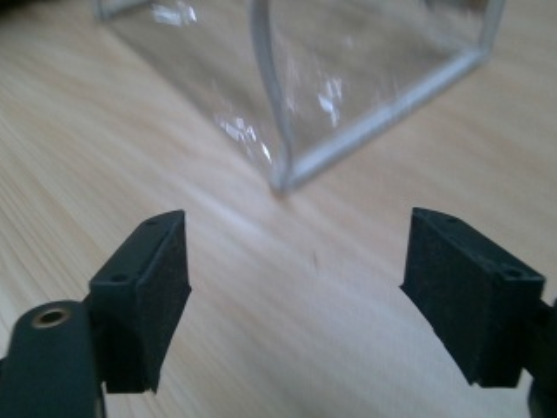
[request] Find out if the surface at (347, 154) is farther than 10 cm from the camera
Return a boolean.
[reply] true
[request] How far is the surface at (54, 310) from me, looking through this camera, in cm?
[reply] Depth: 6.3 cm.
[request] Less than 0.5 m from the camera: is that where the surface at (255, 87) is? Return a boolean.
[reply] true
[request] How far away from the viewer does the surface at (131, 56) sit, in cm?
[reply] Close to 28.2 cm.
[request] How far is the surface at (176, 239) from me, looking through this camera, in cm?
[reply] I'd say 8.8 cm.
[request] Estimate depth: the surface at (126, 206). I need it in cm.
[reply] It's about 20.0 cm away.
